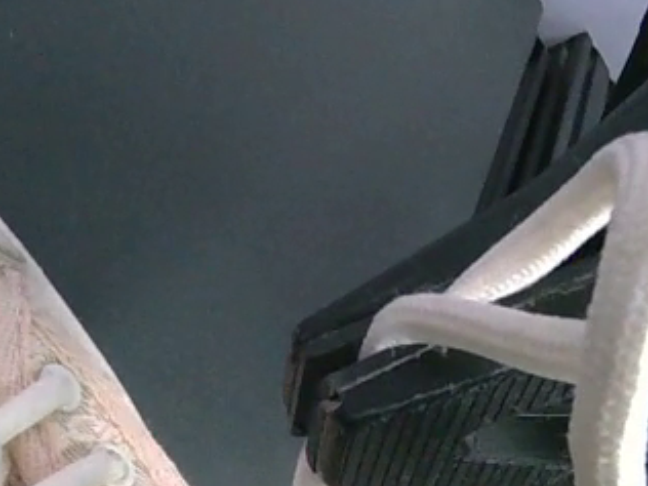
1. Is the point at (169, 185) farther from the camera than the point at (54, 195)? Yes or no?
yes
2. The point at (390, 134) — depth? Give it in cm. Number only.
34.7
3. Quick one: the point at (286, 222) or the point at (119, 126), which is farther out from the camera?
point at (286, 222)
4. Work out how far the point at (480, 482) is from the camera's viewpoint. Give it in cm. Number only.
9.3
